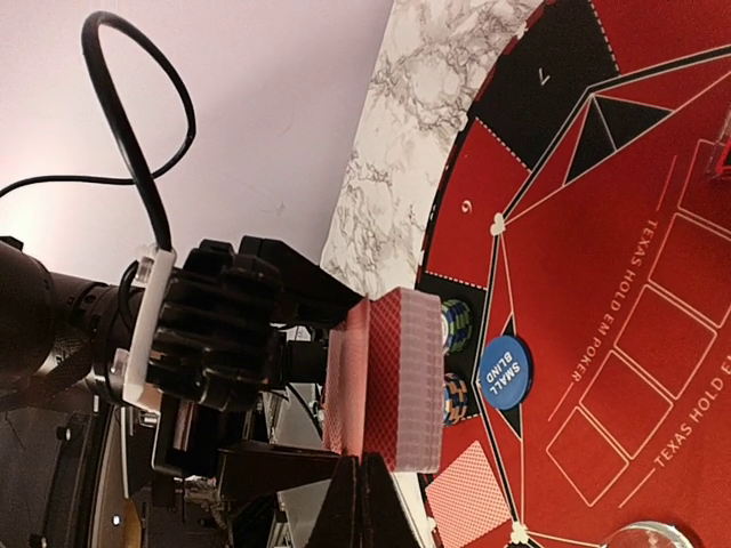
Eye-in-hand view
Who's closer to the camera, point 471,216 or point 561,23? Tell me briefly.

Looks like point 561,23.

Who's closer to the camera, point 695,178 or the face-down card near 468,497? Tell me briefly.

Looks like point 695,178.

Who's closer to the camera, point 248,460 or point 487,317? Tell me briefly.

Looks like point 248,460.

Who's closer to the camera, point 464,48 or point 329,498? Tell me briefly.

Looks like point 329,498.

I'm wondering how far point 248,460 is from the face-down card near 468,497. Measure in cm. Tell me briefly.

Roughly 19.1 cm.

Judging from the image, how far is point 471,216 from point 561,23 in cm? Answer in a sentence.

That's roughly 16.3 cm.

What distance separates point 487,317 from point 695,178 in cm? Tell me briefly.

Around 16.7 cm.

